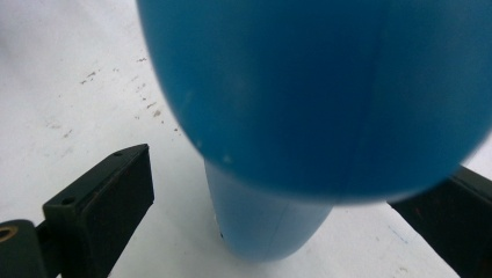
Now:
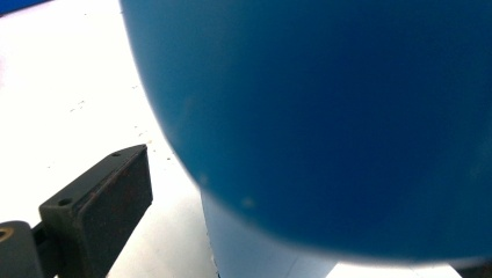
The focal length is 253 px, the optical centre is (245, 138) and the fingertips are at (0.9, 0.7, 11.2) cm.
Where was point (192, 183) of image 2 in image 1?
[192, 148]
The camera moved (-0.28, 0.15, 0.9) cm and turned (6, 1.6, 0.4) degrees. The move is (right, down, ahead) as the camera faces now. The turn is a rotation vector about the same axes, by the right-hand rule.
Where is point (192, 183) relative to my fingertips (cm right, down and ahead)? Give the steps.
In image 1: (192, 148)
Lens distortion: small
With the camera's turn undone = (192, 148) rotated by (-6, -1.6, -0.4) degrees = (184, 175)
Parallax in x = 184 - 192 = -8 px, too small to triangulate
Depth ≈ 17.3 cm
Right of the camera = (x - centre x) · depth / focal length = (192 - 245) · 17.3 / 253 = -3.6 cm
Down from the camera = (y - centre y) · depth / focal length = (183 - 138) · 17.3 / 253 = 3.1 cm
From the fingertips = (right, down, depth) - fingertips = (-3.6, 3.1, 17.3) - (0.9, 0.7, 11.2) = (-4.5, 2.4, 6.1) cm
Between the fingers? no
